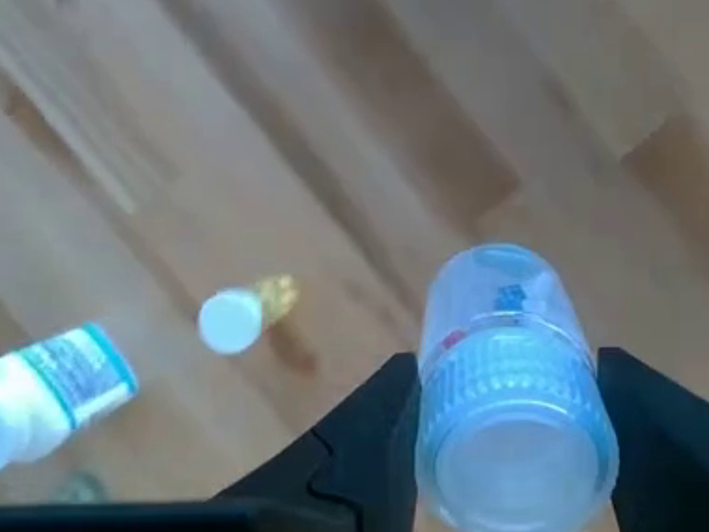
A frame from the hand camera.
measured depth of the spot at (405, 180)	30.6 cm
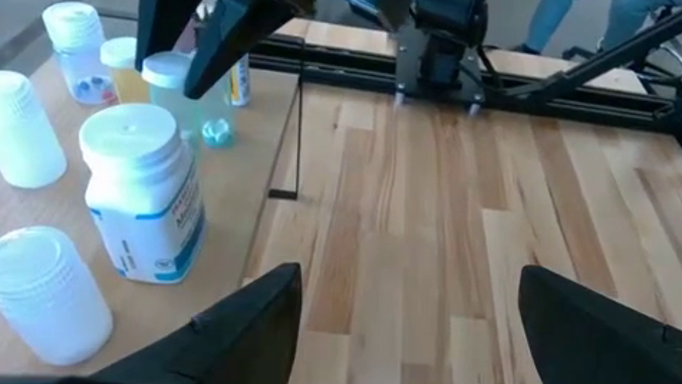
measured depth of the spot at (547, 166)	57.9 cm
